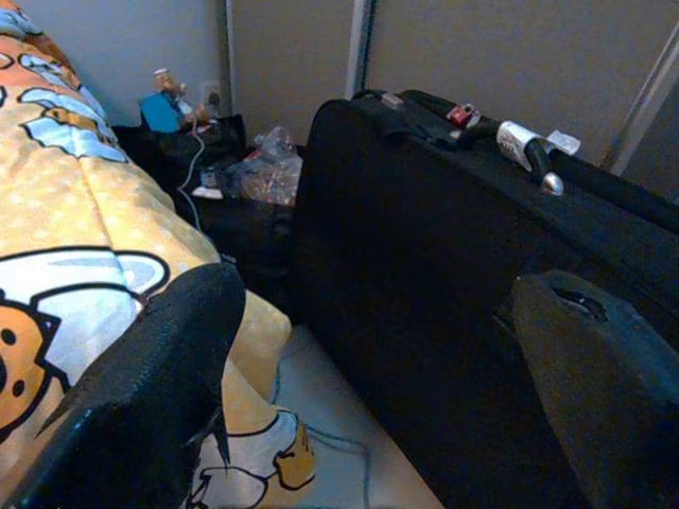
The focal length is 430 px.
what depth is the spot at x=629, y=30 at

Close to 0.593 metres.

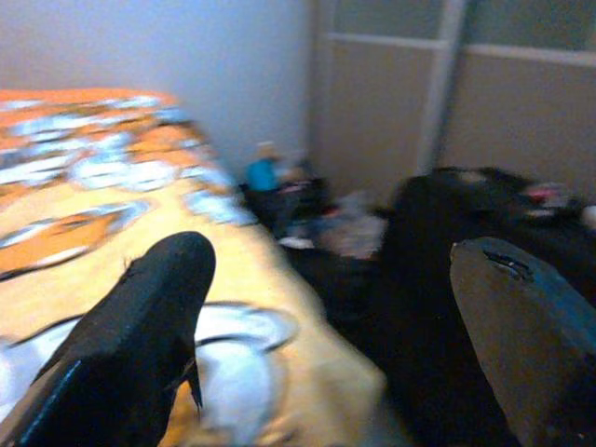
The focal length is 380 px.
what depth is the spot at x=299, y=416 at

Close to 0.370 metres.

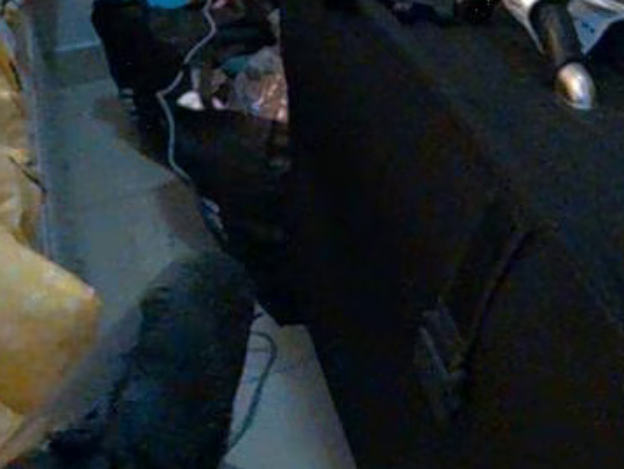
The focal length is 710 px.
what depth is the spot at x=226, y=303 at

Close to 0.093 metres.

